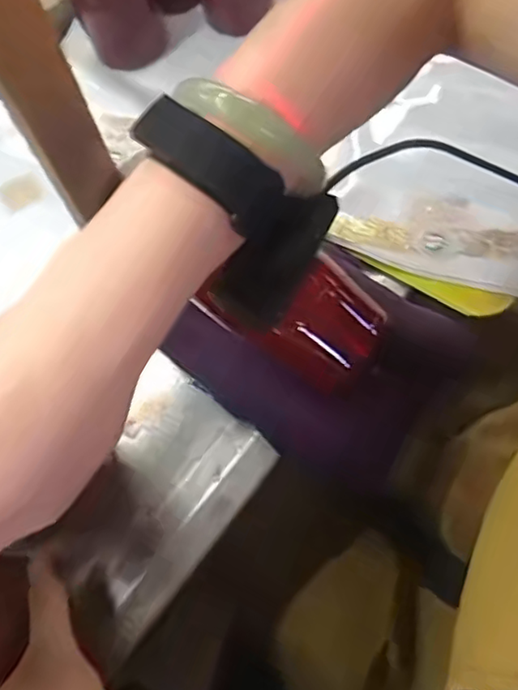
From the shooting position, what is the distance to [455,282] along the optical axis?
50.0cm

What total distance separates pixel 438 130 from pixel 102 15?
0.341 m

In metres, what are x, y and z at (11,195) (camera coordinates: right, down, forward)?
(-0.226, -0.139, 0.536)

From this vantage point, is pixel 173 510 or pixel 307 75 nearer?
pixel 307 75

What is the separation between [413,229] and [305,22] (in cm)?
30.8

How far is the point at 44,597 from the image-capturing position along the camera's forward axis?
39.8cm

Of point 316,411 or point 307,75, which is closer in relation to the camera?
point 307,75

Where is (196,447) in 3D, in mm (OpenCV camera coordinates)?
(-47, 68, 484)

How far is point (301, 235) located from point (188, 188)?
0.066m

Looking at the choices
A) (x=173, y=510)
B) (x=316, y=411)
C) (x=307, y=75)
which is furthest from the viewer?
(x=173, y=510)

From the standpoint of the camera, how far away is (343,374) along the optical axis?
0.418 m

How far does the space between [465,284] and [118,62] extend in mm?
406

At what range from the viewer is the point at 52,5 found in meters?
0.608

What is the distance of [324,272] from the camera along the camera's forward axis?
412mm

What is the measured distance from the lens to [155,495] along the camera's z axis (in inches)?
18.75

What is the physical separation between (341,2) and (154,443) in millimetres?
351

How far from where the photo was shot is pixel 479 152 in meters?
0.545

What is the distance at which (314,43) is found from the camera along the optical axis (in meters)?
0.231

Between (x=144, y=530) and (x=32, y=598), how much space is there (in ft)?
0.308

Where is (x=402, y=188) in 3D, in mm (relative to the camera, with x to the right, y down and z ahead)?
(125, -139, 516)

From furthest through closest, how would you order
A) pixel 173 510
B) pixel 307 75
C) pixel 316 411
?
1. pixel 173 510
2. pixel 316 411
3. pixel 307 75

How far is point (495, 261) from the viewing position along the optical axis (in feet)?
1.648
